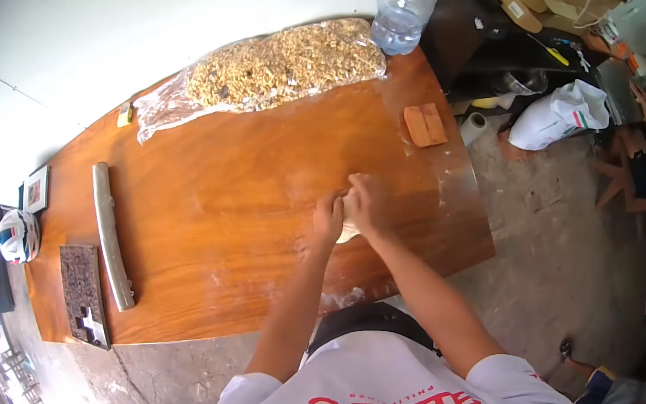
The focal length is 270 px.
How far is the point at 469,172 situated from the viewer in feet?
2.379

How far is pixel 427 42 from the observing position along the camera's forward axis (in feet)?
2.866

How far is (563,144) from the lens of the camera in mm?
1445

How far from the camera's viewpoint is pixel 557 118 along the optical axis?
0.992 meters

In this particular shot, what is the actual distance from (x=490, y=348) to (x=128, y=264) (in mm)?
990

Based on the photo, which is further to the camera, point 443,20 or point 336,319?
point 443,20

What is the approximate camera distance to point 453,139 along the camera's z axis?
0.729m

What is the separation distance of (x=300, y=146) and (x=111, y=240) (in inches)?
27.58

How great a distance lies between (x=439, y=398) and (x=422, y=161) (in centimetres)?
63.8

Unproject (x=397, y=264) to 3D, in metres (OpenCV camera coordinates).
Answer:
(0.139, 0.118, 0.476)

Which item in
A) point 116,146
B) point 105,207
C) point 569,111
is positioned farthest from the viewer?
point 569,111

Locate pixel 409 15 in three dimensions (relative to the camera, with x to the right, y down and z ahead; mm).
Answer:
(263, -593, 658)

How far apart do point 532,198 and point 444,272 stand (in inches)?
52.98

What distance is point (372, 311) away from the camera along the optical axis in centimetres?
57.5

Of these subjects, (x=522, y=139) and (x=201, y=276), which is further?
(x=522, y=139)

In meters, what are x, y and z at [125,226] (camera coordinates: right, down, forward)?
(-0.662, 0.075, 0.707)

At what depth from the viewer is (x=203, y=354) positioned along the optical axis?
4.621 ft

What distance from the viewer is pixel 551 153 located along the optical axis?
1461mm

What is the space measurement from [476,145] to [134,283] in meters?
1.934

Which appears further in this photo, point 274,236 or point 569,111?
point 569,111

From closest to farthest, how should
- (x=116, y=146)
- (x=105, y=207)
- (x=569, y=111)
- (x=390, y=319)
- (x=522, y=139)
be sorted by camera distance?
(x=390, y=319)
(x=105, y=207)
(x=116, y=146)
(x=569, y=111)
(x=522, y=139)

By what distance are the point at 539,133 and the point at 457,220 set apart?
3.909ft

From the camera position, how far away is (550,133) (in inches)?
44.21
